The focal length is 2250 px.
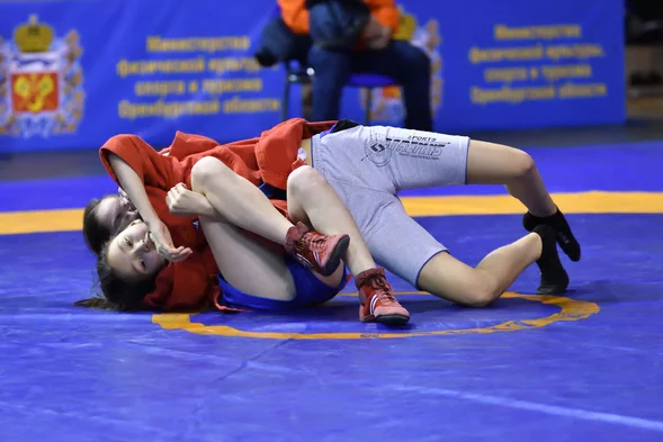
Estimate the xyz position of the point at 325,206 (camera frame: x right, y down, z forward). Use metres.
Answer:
(-0.02, -0.04, 6.12)

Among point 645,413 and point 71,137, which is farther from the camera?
point 71,137

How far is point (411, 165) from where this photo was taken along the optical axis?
21.7 ft

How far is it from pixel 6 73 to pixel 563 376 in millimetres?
10336

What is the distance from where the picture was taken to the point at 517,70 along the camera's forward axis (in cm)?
1630

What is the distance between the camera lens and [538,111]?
54.3ft

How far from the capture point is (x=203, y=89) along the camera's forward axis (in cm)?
1543

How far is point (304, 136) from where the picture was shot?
6839 millimetres

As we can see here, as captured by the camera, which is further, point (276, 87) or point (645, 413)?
point (276, 87)

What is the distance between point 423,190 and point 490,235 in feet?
9.45

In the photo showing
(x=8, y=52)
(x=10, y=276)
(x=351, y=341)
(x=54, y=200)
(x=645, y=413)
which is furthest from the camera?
(x=8, y=52)

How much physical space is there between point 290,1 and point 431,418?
9.16 m

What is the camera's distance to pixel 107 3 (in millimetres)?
15118

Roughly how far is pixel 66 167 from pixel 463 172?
7.43 metres

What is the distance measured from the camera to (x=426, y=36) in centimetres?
1594

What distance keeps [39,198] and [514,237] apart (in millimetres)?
3563

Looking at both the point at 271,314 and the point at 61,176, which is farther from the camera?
the point at 61,176

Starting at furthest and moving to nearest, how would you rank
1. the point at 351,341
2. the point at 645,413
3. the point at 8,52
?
the point at 8,52, the point at 351,341, the point at 645,413

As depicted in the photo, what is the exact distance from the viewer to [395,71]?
1343cm

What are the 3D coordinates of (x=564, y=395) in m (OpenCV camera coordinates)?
(0.47, 0.35, 4.56)

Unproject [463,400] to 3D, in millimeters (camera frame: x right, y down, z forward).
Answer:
(265, 363, 4538)

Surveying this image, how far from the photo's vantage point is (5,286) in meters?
7.21

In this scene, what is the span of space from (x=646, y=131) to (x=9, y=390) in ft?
38.4
